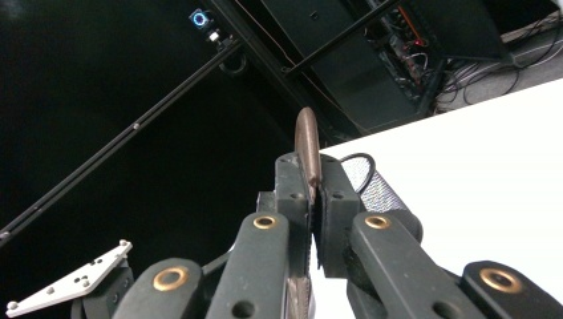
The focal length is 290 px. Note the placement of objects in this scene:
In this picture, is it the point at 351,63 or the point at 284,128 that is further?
the point at 284,128

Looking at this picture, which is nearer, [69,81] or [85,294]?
[85,294]

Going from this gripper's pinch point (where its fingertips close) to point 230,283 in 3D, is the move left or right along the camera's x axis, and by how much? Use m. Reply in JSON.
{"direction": "left", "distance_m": 0.018}

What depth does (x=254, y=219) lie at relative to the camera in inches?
2.85

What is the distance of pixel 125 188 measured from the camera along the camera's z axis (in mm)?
1184

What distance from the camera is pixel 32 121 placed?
105.0cm

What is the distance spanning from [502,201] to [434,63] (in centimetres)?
187.5

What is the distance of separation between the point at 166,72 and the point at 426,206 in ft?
4.195

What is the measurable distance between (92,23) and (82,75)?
226 mm

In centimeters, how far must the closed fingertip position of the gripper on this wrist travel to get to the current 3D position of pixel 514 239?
22.6

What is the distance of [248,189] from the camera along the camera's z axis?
1510 millimetres

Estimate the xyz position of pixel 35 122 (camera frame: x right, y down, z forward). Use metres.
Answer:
(-0.902, -0.132, 1.052)

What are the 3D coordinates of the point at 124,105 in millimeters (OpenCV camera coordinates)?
(-656, -223, 1203)

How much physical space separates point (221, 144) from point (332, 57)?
2.472 ft

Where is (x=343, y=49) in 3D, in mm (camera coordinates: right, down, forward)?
(329, -575, 1519)

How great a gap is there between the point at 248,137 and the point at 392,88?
0.824m

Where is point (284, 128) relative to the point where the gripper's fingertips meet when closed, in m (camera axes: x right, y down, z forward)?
(0.014, -0.186, 1.576)

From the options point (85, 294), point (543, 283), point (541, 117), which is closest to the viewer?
point (543, 283)

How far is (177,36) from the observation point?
1.353m

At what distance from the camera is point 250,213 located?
1497mm

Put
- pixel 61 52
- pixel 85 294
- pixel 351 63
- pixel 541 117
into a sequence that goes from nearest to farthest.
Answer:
pixel 85 294 < pixel 541 117 < pixel 61 52 < pixel 351 63

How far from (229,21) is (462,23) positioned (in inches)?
47.87

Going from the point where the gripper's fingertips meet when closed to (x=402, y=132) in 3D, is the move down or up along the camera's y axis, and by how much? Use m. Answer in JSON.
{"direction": "up", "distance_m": 0.054}

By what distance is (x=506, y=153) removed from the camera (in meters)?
0.300

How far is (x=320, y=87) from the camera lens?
162.5 cm

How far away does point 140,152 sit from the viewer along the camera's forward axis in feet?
4.018

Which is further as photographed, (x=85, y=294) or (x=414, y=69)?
(x=414, y=69)
